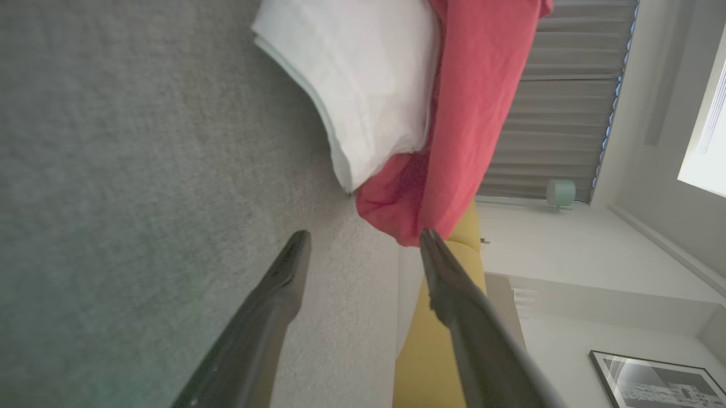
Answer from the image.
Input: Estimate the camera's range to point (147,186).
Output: Maybe 7.8 cm.
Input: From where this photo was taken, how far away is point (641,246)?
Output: Point (641,246) sits about 225.0 cm away.
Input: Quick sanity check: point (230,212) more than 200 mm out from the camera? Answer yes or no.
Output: no
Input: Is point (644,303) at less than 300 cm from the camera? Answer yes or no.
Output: yes
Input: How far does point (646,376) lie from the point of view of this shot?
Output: Roughly 139.5 cm from the viewpoint.
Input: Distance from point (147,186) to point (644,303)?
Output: I'd say 253.8 cm.
